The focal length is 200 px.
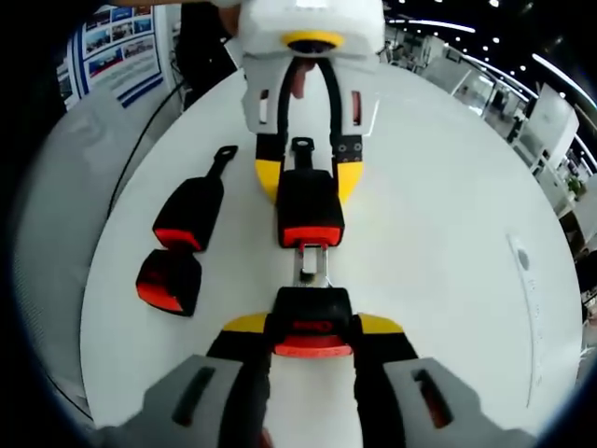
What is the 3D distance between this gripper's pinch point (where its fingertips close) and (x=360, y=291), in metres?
0.044

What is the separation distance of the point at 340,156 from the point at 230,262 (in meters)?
0.122

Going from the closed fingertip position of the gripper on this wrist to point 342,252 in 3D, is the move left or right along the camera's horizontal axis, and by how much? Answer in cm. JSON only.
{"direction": "right", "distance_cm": 2.7}

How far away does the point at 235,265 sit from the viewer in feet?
0.496

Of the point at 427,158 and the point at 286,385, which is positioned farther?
the point at 427,158

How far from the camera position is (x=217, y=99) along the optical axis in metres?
0.369

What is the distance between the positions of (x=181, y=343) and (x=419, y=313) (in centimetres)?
19.2

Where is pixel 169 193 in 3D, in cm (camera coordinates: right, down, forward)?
(-16.3, -4.2, 19.3)

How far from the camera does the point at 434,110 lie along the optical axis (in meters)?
0.428

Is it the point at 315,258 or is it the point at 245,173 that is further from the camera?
the point at 245,173

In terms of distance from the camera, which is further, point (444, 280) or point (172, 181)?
point (172, 181)

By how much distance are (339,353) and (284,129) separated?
16.0 centimetres

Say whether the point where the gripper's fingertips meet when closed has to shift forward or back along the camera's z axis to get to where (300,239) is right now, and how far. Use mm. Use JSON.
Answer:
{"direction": "forward", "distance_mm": 24}

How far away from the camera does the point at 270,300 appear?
138 mm

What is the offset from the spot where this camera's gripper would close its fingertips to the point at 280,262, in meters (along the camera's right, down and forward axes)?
(-0.024, -0.035, 0.029)

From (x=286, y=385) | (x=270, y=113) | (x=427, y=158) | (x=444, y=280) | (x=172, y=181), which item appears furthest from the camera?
(x=427, y=158)

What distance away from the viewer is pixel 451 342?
0.377 ft

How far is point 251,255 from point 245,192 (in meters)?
0.072

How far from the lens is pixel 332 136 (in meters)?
0.139

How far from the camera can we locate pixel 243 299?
137 millimetres

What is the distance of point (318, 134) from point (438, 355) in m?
0.301

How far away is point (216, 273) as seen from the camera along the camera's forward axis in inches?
5.74

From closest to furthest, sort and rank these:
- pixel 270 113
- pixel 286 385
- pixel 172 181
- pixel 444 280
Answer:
pixel 286 385, pixel 270 113, pixel 444 280, pixel 172 181

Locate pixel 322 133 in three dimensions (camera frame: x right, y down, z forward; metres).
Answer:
(0.024, -0.139, 0.265)

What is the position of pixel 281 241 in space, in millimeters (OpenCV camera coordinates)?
(-19, 10, 153)

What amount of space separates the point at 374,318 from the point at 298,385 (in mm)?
72

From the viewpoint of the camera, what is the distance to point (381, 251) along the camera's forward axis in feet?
0.536
